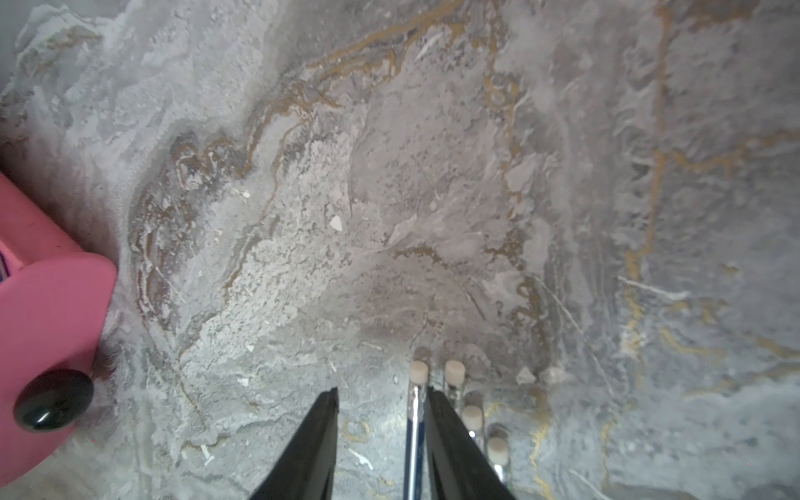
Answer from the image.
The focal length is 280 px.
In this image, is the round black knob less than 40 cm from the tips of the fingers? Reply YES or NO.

YES.

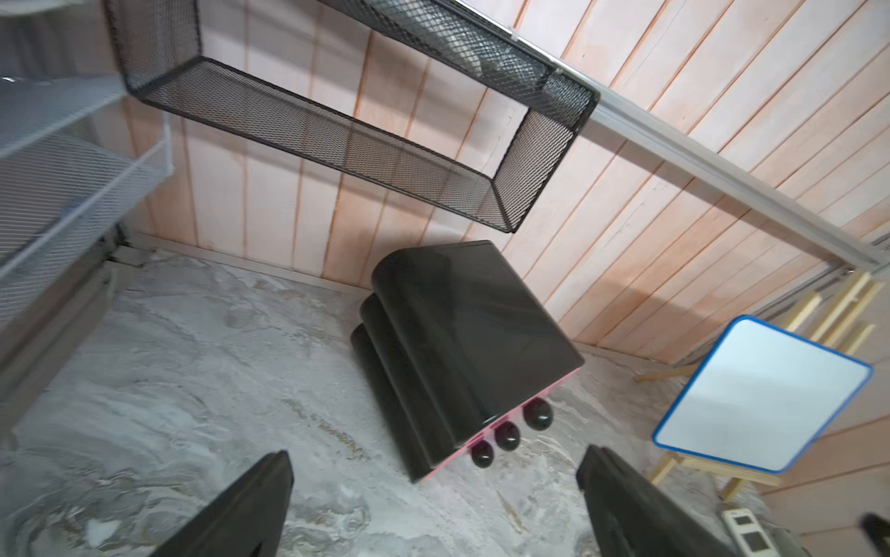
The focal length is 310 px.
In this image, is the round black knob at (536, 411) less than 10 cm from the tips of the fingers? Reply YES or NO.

NO.

